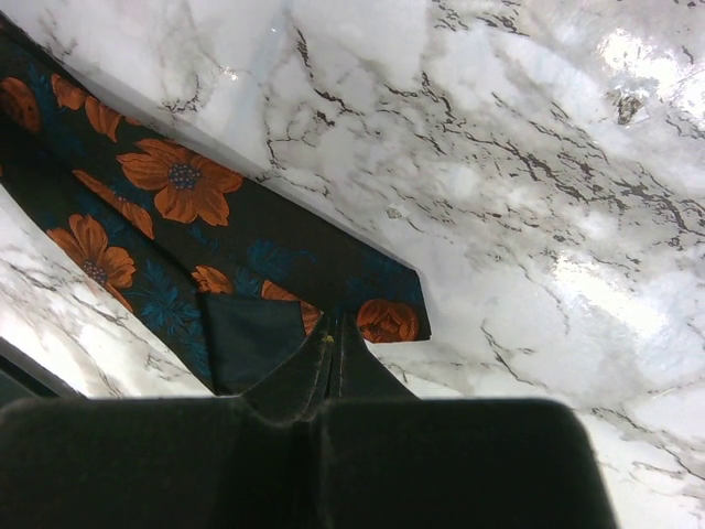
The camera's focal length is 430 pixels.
**Question:** the point at (71,353) or the point at (573,137) nearer to camera
**Answer:** the point at (573,137)

**Question:** Find the depth of the point at (127,208). No need to be exact. Say it as you would aloud.
**Answer:** seventeen centimetres

**Question:** Where along the depth axis is the point at (476,223), counting from the camera? No need to be exact. Say it as you would aloud.
**Answer:** fourteen centimetres

**Question:** In this picture, how far from the camera is the point at (349,51)? No need to be exact. Say it as you would aloud.
**Answer:** thirteen centimetres

